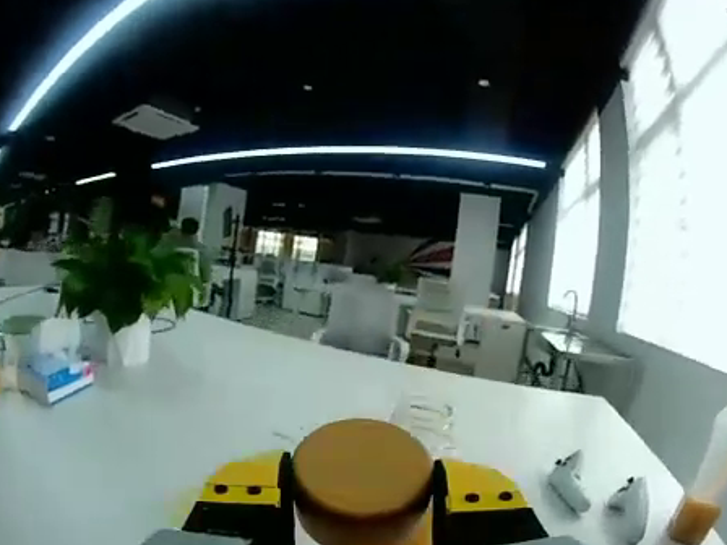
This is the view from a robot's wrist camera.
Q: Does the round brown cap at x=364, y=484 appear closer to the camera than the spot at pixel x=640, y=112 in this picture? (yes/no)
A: Yes.
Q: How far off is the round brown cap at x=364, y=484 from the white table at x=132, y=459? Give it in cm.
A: 43.7 cm.
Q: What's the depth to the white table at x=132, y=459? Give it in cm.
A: 33.0 cm.
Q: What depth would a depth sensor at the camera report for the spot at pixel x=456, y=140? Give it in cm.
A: 373.5 cm.
